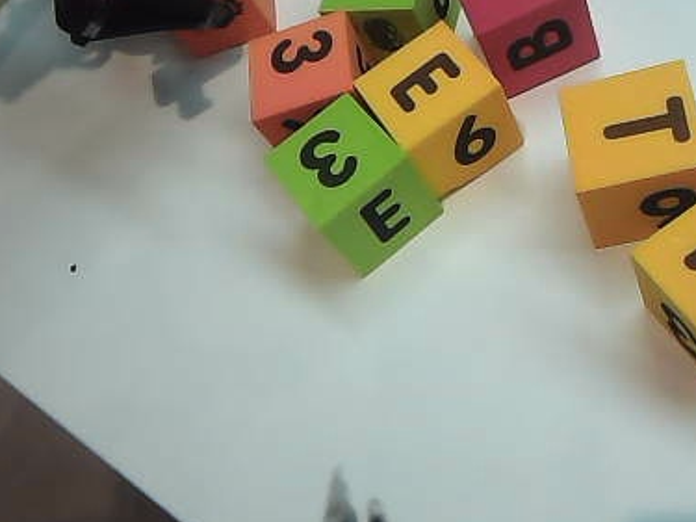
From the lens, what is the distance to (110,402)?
420 mm

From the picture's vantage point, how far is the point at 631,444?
1.028ft

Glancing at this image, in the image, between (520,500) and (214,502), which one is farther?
(214,502)

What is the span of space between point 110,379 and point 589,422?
0.23 meters

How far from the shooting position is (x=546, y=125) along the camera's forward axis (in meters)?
0.39

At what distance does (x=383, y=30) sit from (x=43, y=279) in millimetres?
224

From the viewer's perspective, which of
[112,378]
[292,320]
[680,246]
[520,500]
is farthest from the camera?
[112,378]

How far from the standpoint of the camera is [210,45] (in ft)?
1.62

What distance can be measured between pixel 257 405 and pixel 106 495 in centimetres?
106.8

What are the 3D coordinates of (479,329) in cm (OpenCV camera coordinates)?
(5.6, 2.9, 35.8)

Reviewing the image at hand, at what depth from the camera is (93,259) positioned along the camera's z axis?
0.47 meters

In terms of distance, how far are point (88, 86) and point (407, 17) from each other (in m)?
0.23

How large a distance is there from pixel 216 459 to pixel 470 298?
131 mm

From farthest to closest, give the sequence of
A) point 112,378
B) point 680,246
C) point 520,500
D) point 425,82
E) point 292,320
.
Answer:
point 112,378
point 292,320
point 425,82
point 520,500
point 680,246

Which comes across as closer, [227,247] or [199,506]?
[199,506]

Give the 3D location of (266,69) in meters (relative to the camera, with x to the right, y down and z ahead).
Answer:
(-0.039, -0.091, 0.403)

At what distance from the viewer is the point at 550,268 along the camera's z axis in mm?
356

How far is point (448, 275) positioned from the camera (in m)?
0.38

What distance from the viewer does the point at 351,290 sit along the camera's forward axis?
39.2 centimetres

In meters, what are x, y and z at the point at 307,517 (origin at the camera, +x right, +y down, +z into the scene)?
(-0.016, 0.103, 0.355)

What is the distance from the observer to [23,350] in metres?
0.46

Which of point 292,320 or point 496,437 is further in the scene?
point 292,320

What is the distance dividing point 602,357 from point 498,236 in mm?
73
